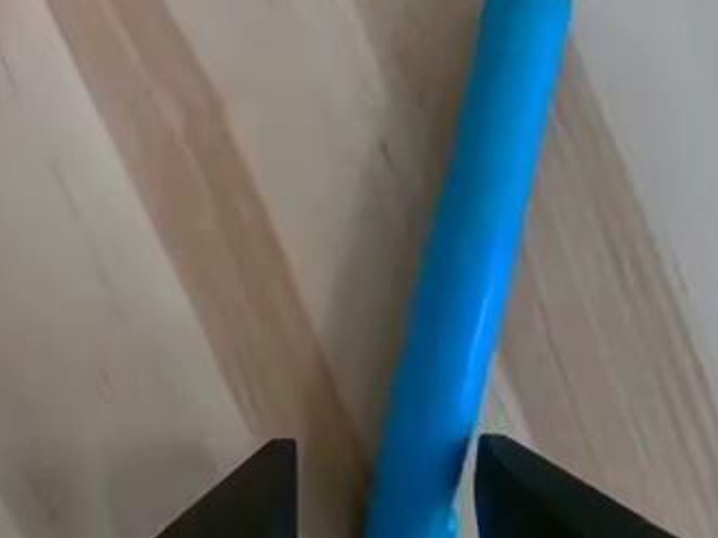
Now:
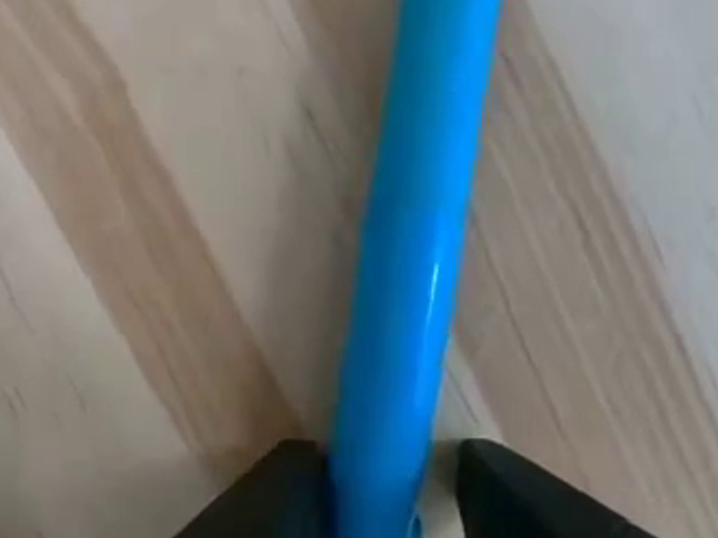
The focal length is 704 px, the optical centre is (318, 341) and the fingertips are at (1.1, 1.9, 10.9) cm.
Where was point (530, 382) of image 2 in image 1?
[562, 397]
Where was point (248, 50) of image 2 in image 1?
[335, 90]
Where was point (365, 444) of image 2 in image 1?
[407, 442]
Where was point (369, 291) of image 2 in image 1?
[431, 307]
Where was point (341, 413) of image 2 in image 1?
[390, 415]
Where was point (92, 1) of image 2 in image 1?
[203, 41]
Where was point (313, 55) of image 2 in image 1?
[391, 98]
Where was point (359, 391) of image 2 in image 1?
[415, 393]
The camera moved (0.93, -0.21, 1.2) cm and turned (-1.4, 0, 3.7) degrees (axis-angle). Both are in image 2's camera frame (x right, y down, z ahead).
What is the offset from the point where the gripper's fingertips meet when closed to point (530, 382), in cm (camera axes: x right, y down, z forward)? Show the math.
Match in image 1: (562, 397)
Lens distortion: small
With the camera's turn undone = (562, 397) rotated by (1.4, 0, -3.7) degrees = (564, 364)
Parallax in x = 564 - 530 = 34 px
Pixels from centre = 564 - 318 = 246 px
Depth = (focal length × move right - pixels from centre × move ahead) / parallax = (704 × 0.93 - 246 × 1.2) / 34 = (654.72 - 295.2) / 34 = 359.52 / 34 = 10.6 cm
Right of the camera = (x - centre x) × depth / focal length = (530 - 318) × 10.6 / 704 = 3.2 cm
Down from the camera = (y - centre y) × depth / focal length = (382 - 341) × 10.6 / 704 = 0.6 cm
Offset = (right, down, depth) - fingertips = (3.2, 0.6, 10.6) - (1.1, 1.9, 10.9) = (2.1, -1.3, -0.3) cm
Would the fingertips close on that exact spot? maybe
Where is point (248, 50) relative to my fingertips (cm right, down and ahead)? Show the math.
Match in image 1: (335, 90)
Lens distortion: small
With the camera's turn undone = (335, 90) rotated by (1.4, 0, -3.7) degrees = (318, 70)
Parallax in x = 318 - 248 = 70 px
Pixels from centre = 318 - 318 = 0 px
Depth = (focal length × move right - pixels from centre × move ahead) / parallax = (704 × 0.93 - 0 × 1.2) / 70 = (654.72 - 0) / 70 = 654.72 / 70 = 9.4 cm
Right of the camera = (x - centre x) × depth / focal length = (248 - 318) × 9.4 / 704 = -0.9 cm
Down from the camera = (y - centre y) × depth / focal length = (50 - 341) × 9.4 / 704 = -3.9 cm
Offset = (right, down, depth) - fingertips = (-0.9, -3.9, 9.4) - (1.1, 1.9, 10.9) = (-2.0, -5.8, -1.5) cm
Would the fingertips close on that exact spot? no
